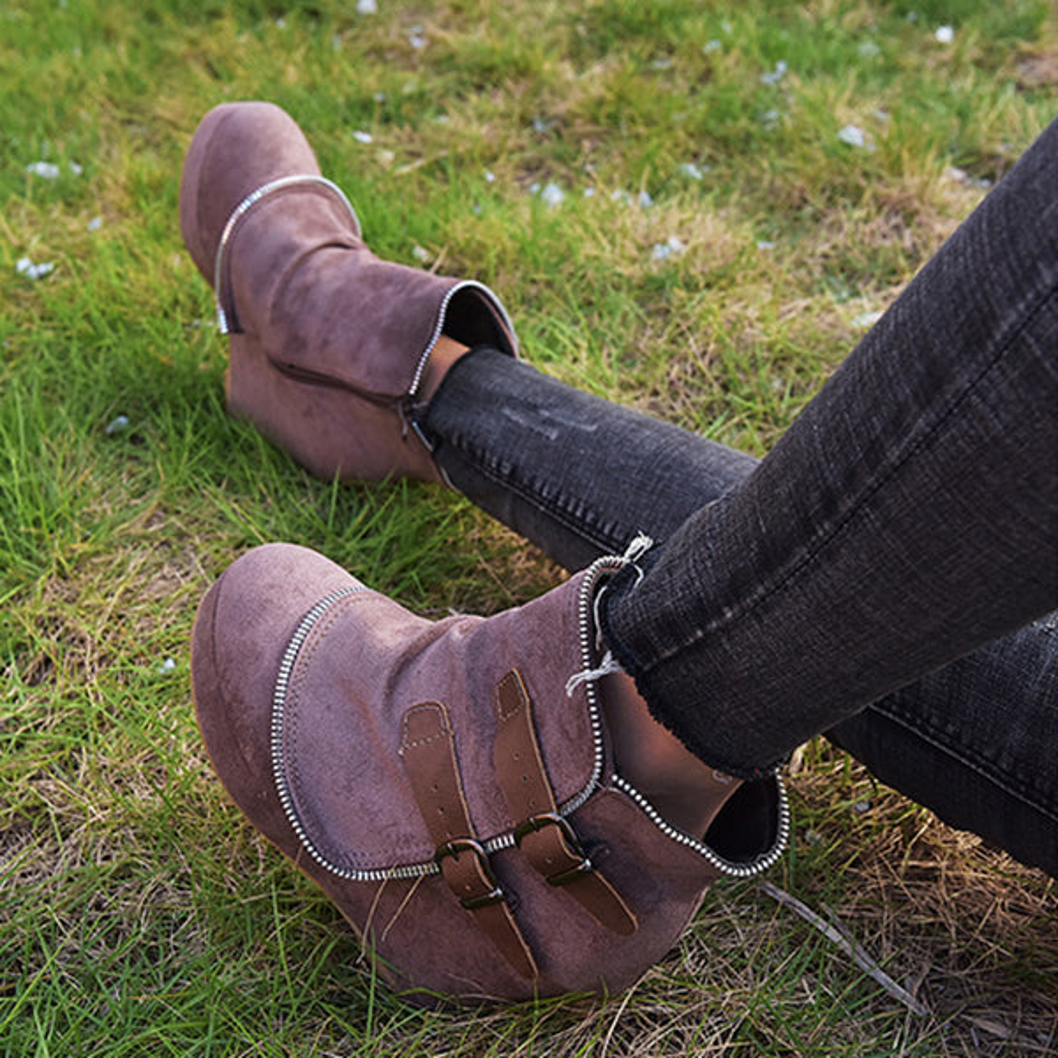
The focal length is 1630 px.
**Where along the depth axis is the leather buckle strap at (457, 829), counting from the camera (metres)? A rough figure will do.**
Looking through the camera, the leather buckle strap at (457, 829) is about 0.64 m away.

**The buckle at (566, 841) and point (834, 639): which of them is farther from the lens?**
Given the buckle at (566, 841) and point (834, 639), the farther one from the lens is the buckle at (566, 841).

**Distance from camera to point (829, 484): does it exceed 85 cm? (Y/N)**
N.

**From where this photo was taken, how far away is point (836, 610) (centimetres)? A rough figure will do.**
Point (836, 610) is at a depth of 53 cm.

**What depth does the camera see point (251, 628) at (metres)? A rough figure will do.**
From the lens, point (251, 628) is about 0.71 m away.

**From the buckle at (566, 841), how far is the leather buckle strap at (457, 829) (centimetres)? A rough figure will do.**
Measured point to point, the buckle at (566, 841) and the leather buckle strap at (457, 829) are 5 cm apart.

